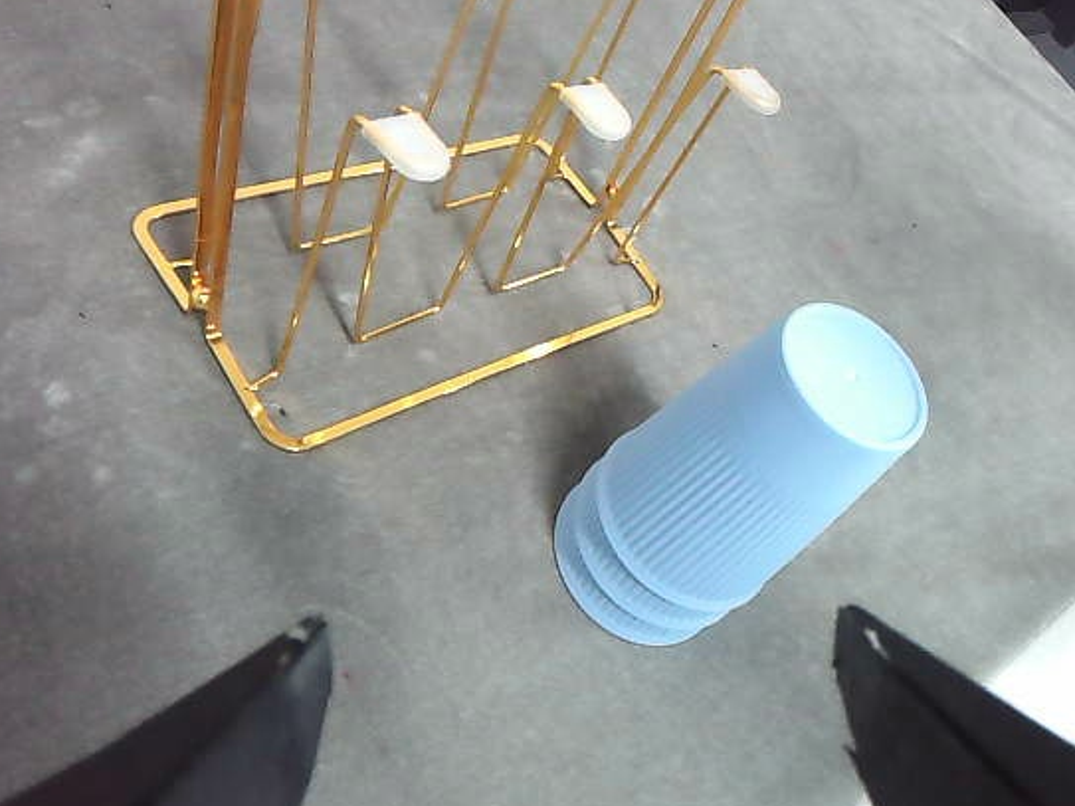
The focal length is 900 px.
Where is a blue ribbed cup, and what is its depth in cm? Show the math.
Position in the image: (731, 480)
Edges: (671, 402), (804, 545)
Size in the image = sqrt((804 - 671)^2 + (545 - 402)^2) = 195 px
True size ≈ 6.9 cm
Distance = focal length * true size / size in the image = 900 * 6.9 / 195 = 31.8 cm
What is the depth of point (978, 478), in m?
0.528
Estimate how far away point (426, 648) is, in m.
0.343
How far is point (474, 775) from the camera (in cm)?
32.6
